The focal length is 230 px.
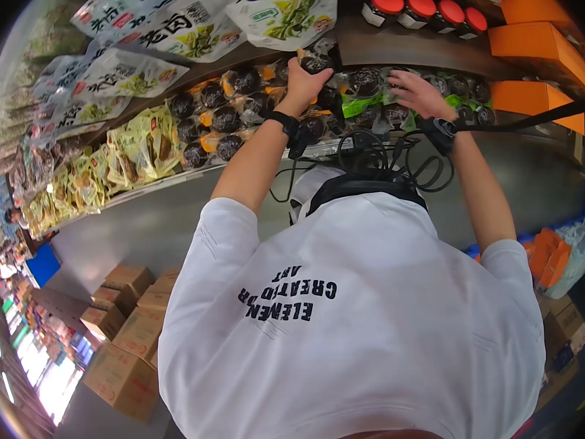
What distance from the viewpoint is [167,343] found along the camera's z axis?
0.526 feet

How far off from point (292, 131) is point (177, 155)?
468 mm

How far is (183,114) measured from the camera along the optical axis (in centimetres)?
55.4

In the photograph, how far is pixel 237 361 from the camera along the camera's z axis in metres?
0.146

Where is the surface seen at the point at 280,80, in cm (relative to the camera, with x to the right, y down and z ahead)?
(-3.3, -36.8, 51.2)

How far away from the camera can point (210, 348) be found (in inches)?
6.02

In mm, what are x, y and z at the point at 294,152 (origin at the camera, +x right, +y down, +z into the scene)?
(4, -127, 414)

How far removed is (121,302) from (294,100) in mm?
2128

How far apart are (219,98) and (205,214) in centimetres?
41.3

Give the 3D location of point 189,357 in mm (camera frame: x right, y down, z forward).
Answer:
(-85, 113, 145)

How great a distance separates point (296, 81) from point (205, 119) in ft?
1.021

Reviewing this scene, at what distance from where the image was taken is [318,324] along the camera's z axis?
166 millimetres

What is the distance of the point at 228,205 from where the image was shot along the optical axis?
28.8 centimetres

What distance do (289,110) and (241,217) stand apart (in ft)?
0.715

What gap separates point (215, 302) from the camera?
190mm

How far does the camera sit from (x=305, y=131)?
42.1 cm

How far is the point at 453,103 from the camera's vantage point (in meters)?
0.476
